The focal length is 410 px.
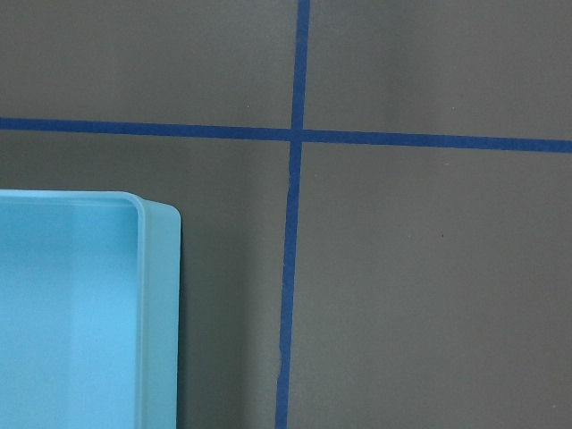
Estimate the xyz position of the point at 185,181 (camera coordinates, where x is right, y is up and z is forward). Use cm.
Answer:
(-8.8, 2.7, 36.0)

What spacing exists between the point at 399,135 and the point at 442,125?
3.8 cm

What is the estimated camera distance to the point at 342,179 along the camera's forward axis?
0.354 m

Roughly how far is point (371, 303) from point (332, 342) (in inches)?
1.88

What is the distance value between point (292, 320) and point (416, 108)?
21.0 centimetres

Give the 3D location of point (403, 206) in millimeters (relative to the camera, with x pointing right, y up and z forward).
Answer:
(100, 6, 353)

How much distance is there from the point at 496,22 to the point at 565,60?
0.216 ft

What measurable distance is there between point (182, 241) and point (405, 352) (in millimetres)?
215

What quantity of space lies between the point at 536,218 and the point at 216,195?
0.273 metres

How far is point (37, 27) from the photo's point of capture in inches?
14.24

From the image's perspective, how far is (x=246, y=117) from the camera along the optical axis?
1.169 feet

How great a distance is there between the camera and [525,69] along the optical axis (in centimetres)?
34.6

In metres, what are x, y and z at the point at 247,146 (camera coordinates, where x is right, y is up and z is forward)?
(-0.034, 0.058, 0.357)

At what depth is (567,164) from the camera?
346 mm

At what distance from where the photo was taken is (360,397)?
357 millimetres

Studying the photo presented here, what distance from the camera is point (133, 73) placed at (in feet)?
1.180

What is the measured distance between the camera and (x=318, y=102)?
1.161ft

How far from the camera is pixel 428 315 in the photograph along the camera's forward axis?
0.353 m
